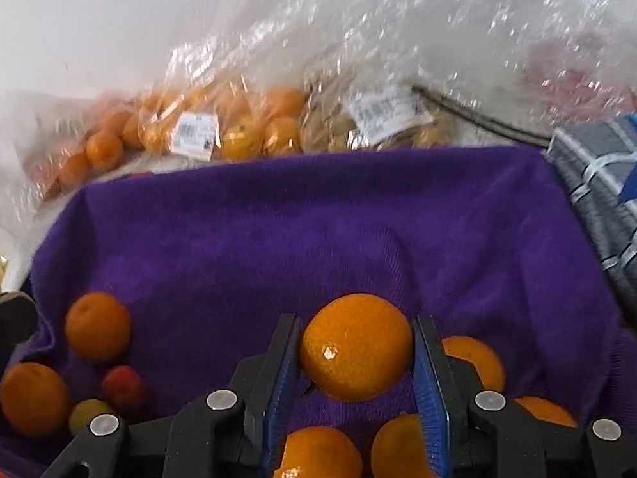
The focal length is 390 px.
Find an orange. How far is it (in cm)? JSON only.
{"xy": [357, 345], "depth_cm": 10.2}
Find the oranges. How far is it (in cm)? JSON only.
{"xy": [317, 467], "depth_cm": 11.5}
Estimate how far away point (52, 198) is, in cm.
30.9
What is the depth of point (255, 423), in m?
0.070
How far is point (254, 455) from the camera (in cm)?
6.5
